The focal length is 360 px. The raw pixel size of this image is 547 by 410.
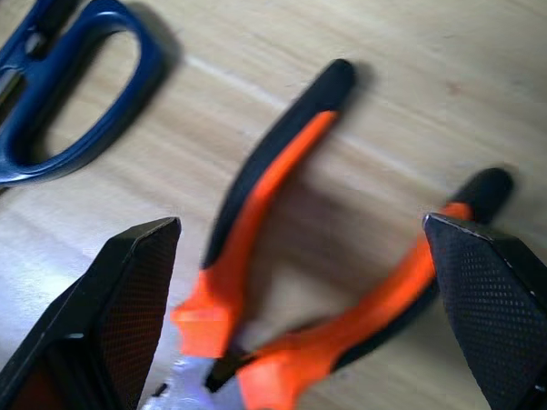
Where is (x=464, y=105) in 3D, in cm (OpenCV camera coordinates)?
(6.7, -3.5, 12.6)

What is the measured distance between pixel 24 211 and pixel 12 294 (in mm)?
31

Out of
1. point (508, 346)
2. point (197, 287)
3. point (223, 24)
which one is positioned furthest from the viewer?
point (223, 24)

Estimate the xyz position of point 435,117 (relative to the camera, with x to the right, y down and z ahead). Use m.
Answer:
(0.057, -0.031, 0.127)

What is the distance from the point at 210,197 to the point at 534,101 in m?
0.118

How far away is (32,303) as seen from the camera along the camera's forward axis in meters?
0.130

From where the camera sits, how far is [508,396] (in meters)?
0.067

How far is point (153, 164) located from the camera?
132 millimetres

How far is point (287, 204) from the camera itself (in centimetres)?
12.7

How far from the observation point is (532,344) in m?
0.061

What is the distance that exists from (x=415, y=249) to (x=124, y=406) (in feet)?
0.310

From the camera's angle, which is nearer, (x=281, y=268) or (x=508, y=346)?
(x=508, y=346)

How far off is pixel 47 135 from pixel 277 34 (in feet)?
0.313

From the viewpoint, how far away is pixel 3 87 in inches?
5.18

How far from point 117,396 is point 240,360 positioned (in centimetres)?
5.0

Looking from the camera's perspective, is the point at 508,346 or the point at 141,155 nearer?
the point at 508,346

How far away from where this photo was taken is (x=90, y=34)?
13.4cm

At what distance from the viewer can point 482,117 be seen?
0.412 ft

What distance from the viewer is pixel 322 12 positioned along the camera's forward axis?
13.3cm

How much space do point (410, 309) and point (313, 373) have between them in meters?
0.035

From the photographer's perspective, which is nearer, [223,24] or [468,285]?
[468,285]

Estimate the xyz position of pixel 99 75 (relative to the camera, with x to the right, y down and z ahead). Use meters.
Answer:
(-0.067, -0.050, 0.136)

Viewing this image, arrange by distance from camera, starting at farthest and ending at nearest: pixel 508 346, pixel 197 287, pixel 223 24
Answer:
pixel 223 24 > pixel 197 287 > pixel 508 346
